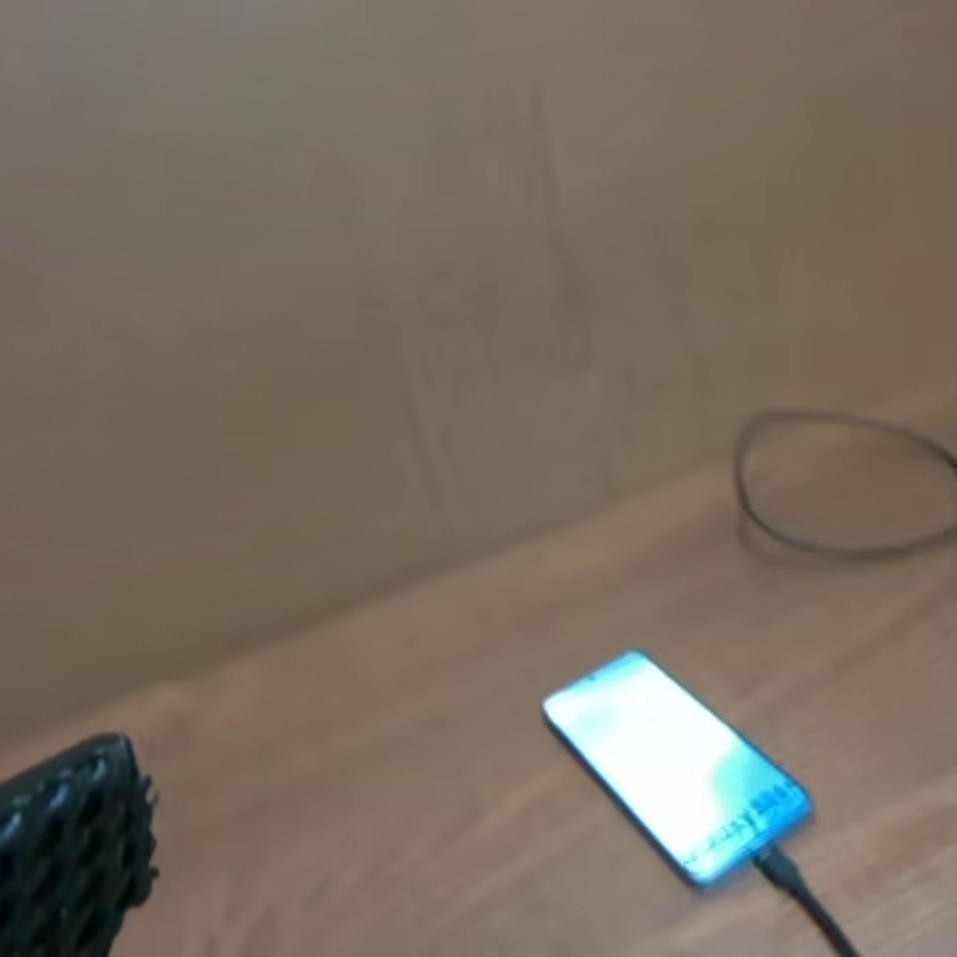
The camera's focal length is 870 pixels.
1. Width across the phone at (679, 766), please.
Around 7.3 centimeters across.
